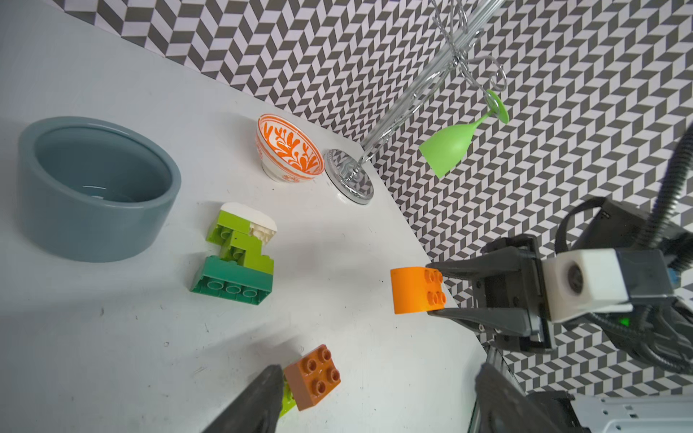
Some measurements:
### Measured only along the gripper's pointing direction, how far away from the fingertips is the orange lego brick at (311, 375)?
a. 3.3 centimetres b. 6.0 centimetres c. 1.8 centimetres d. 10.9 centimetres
b.

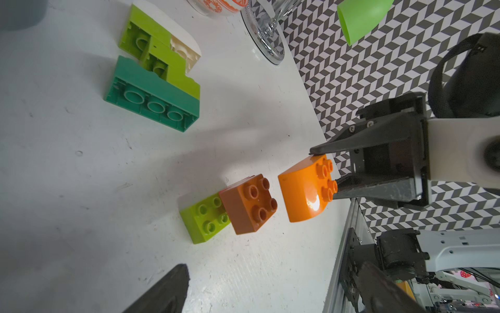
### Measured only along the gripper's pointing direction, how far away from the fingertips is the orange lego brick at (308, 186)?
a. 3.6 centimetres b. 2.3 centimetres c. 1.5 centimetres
a.

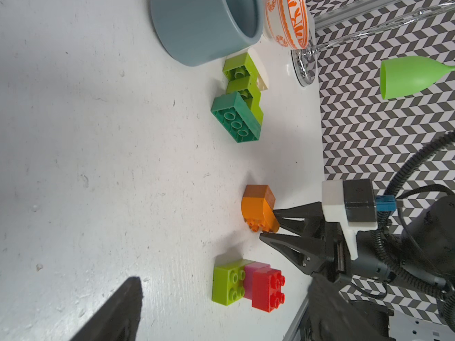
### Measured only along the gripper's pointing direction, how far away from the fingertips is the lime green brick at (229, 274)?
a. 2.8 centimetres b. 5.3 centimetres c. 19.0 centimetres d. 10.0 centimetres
d.

